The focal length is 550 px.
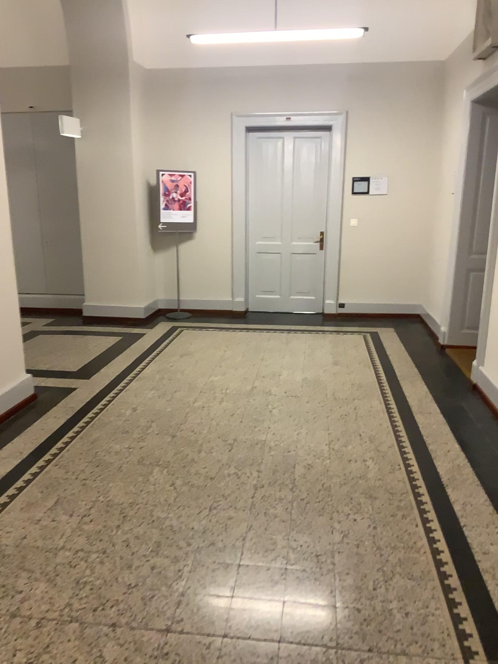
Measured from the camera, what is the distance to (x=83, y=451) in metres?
3.35

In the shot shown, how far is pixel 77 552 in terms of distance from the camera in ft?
7.87

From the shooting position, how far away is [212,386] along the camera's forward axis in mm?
4449

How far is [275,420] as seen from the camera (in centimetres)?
381

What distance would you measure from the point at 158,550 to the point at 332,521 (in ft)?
2.72

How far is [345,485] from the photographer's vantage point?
297cm

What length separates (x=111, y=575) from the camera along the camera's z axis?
226cm

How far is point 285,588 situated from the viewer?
2.19 m

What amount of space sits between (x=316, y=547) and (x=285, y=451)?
37.1 inches

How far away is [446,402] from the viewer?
4121 mm

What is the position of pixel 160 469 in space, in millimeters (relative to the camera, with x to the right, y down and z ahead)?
(-496, 824, 3129)

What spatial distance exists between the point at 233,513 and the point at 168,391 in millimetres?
1766

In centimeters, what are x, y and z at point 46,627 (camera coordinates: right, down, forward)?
(-73, 109, 198)

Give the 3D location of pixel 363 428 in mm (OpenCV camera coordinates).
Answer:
(773, 693, 3688)

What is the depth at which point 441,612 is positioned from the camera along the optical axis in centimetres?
207

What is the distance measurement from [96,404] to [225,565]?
6.77 ft

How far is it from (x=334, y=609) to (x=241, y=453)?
52.2 inches

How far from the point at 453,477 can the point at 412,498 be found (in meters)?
0.35
